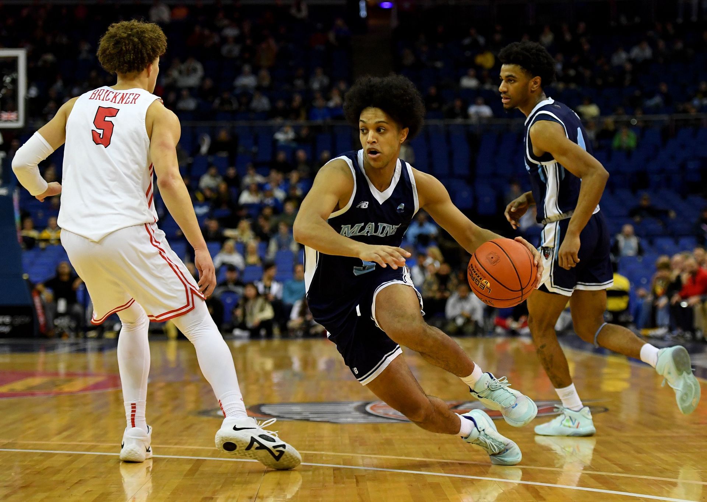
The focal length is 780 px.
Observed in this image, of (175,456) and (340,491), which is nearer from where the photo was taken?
(340,491)

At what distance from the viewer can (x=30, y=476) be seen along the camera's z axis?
3350mm

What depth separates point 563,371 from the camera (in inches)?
175

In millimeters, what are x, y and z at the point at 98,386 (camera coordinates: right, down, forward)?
(-2135, 1133, 6480)

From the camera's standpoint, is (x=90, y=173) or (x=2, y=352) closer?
(x=90, y=173)

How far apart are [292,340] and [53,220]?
5225 mm

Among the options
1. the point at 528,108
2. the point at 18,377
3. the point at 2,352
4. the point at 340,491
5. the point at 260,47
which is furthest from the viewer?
the point at 260,47

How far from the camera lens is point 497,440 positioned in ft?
11.6

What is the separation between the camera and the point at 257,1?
859 inches

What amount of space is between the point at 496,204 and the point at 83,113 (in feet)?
39.2

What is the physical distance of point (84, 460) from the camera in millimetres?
3676

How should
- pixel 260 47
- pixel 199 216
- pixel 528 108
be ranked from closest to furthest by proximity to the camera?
pixel 528 108, pixel 199 216, pixel 260 47

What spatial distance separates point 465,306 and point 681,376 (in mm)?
8096

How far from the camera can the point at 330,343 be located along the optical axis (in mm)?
10750

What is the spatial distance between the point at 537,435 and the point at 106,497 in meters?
2.43

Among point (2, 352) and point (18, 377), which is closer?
point (18, 377)

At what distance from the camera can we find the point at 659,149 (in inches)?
618

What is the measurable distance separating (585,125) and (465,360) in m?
13.2

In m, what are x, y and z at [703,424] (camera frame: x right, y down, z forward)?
(2.04, 1.01, 4.51)

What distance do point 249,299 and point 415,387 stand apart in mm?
8767

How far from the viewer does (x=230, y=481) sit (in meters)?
3.28

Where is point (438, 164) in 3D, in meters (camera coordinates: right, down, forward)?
(1.69, -1.72, 15.45)

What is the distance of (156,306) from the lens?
3.34 m
